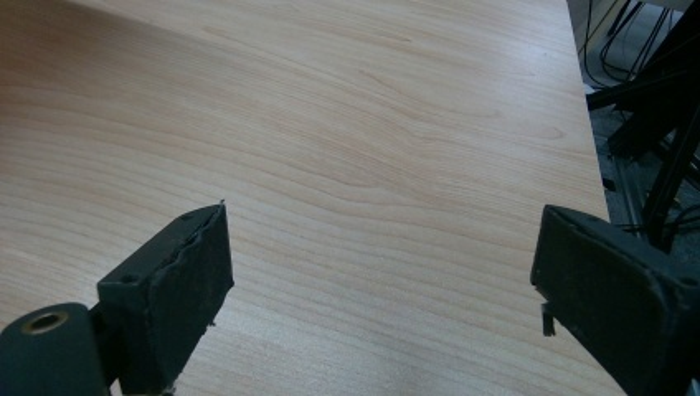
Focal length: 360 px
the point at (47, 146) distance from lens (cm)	18.9
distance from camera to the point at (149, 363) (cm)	6.2
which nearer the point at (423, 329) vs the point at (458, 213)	point at (423, 329)
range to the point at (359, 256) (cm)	17.4
